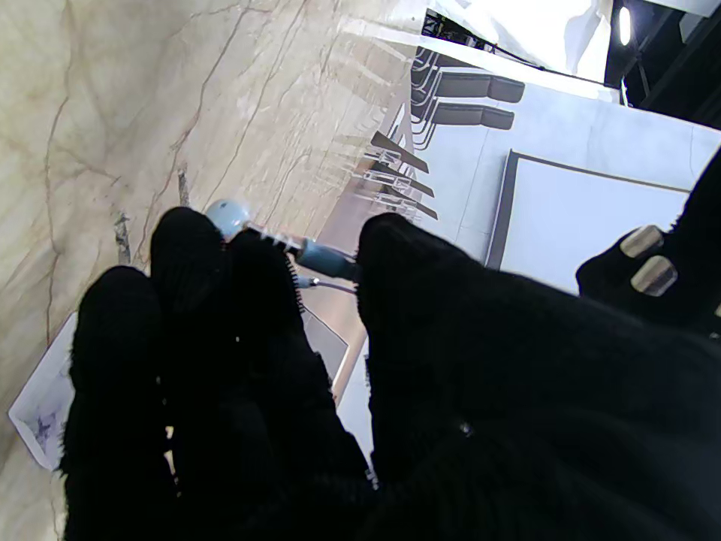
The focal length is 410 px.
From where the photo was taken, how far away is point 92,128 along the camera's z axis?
0.525 ft

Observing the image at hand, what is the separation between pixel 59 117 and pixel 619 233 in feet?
3.298

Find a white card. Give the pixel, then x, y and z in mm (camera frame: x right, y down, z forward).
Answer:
(46, 406), at (-145, 63, 173)

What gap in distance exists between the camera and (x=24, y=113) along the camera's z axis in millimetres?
130

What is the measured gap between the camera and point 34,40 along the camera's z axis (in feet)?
0.410

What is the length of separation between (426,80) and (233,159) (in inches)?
38.42

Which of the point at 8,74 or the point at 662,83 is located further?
the point at 662,83

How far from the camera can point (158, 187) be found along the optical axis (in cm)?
21.8

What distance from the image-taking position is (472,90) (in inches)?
44.53

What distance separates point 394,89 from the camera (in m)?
0.846

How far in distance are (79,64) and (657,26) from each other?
17.945 feet

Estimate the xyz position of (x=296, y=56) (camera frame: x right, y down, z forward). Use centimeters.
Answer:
(-5.3, -17.6, 33.2)

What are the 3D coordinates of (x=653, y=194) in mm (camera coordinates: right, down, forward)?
(653, -170, 997)

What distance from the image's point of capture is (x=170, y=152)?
0.708ft

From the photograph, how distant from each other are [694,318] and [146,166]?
0.787 ft

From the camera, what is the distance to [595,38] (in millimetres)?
3601

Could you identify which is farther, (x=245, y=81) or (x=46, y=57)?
(x=245, y=81)
